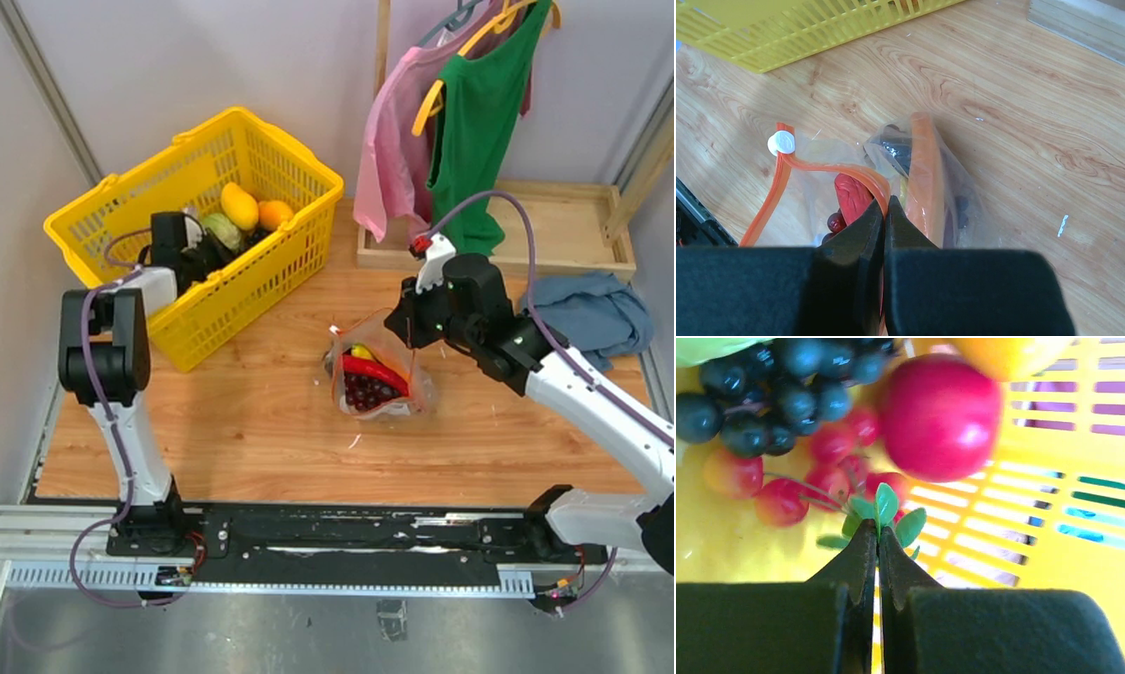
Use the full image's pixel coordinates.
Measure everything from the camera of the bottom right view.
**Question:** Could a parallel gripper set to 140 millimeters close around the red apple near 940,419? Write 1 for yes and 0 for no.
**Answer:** 1

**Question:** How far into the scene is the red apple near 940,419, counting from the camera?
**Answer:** It's roughly 177 millimeters from the lens.

